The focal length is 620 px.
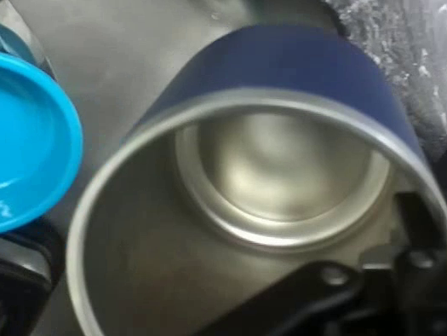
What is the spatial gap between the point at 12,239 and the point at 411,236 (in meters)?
0.358

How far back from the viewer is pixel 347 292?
11.4 cm

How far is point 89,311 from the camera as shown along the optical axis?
0.507 feet

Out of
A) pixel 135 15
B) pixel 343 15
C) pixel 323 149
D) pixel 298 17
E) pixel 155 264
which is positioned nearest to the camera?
pixel 155 264

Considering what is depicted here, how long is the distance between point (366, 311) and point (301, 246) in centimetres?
10.0

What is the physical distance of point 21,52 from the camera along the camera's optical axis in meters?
0.409

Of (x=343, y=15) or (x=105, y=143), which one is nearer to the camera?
(x=343, y=15)

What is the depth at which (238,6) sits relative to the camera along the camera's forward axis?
440 millimetres

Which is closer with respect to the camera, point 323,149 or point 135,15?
point 323,149

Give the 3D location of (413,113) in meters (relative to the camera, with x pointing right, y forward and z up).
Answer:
(0.125, 0.398, 0.036)

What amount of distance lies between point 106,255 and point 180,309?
0.032m

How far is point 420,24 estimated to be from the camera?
0.364 metres

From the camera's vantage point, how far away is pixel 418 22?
1.190ft

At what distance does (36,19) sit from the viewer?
40.9cm

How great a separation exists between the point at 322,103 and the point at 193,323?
87 millimetres

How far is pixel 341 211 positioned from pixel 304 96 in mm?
97

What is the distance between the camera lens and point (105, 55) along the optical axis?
0.437 metres

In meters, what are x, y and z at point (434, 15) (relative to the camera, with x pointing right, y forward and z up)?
(0.128, 0.365, 0.093)

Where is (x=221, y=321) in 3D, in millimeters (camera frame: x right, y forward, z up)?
(0, 108, -26)

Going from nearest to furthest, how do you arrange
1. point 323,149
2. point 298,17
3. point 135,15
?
1. point 323,149
2. point 298,17
3. point 135,15

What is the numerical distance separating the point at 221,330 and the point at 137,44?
359 mm

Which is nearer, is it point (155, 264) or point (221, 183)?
point (155, 264)

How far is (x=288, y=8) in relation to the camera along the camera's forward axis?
0.398m
